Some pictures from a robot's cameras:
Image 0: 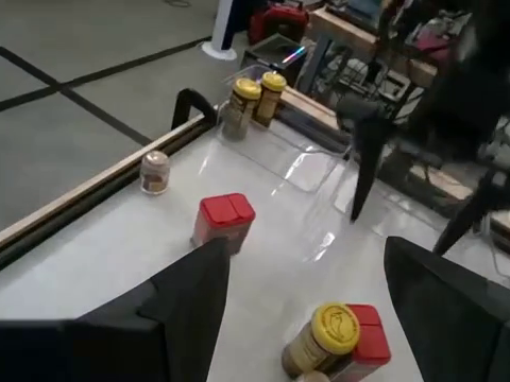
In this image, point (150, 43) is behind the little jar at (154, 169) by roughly 7.5 feet.
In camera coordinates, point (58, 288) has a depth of 1.3 feet.
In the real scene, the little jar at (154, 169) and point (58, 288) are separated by 0.6 feet, point to point.
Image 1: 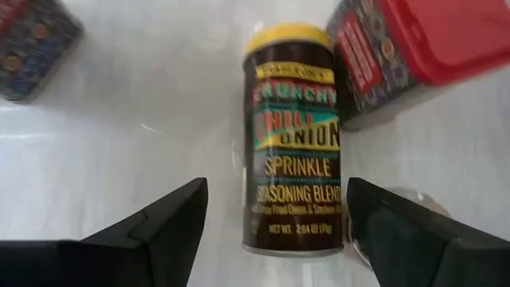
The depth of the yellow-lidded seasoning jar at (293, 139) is 0.4 feet.
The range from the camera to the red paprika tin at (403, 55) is 0.3 feet.
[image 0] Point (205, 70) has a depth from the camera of 9.0 feet.
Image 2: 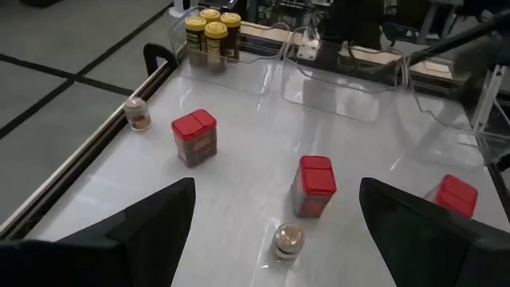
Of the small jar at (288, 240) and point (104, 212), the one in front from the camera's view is the small jar at (288, 240).
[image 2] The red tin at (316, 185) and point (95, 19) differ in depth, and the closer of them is the red tin at (316, 185).
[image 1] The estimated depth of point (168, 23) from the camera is 0.6 feet.
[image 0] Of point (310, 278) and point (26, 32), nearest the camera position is point (310, 278).
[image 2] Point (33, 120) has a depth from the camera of 5.4 feet.
